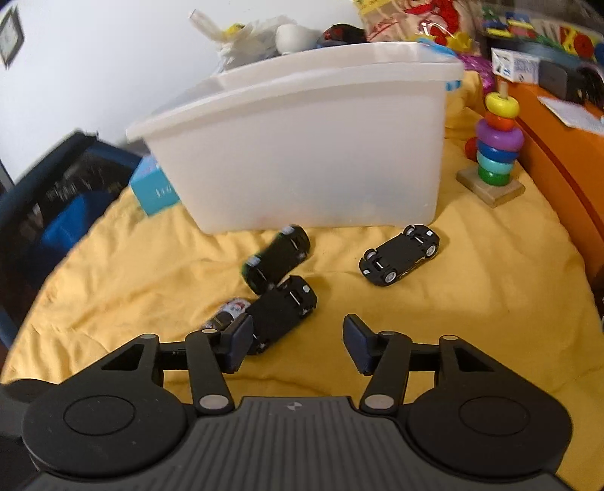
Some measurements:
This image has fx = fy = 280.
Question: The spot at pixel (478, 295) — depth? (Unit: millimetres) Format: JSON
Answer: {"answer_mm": 165}

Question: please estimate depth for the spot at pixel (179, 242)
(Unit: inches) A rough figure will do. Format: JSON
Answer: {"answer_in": 11}

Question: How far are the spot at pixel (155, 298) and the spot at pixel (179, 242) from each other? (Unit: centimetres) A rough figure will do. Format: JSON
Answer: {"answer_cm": 8}

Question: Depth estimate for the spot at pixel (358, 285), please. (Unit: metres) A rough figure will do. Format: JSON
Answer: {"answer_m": 0.20}

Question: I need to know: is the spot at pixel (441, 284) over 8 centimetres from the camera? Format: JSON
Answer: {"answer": true}

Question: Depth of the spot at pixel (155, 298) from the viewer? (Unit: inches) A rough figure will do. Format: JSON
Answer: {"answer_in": 9}

